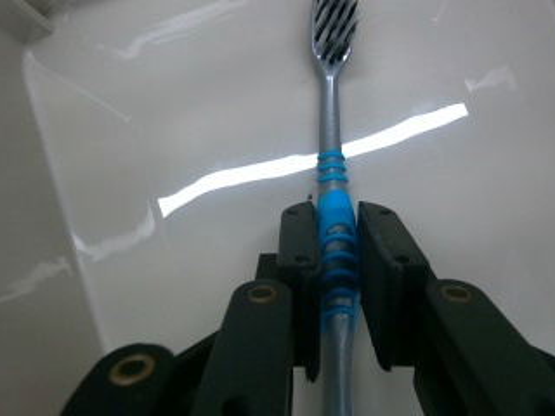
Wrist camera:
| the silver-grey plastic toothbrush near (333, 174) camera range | 3.8 in |
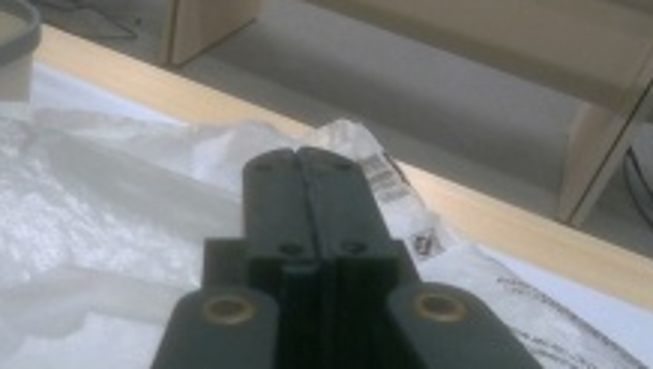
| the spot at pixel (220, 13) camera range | 81.8 in |
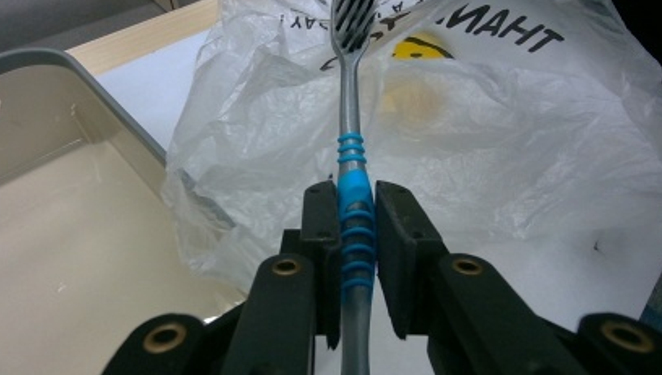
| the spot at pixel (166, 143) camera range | 12.5 in |
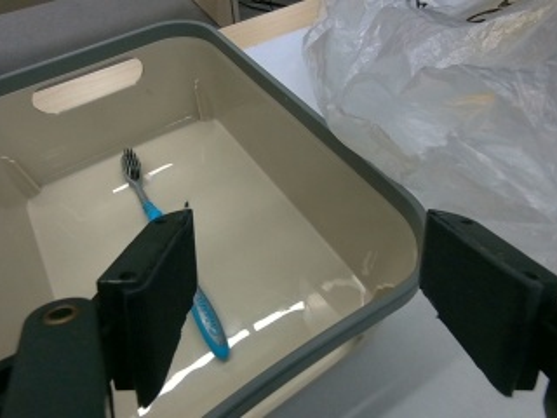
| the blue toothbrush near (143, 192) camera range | 11.4 in |
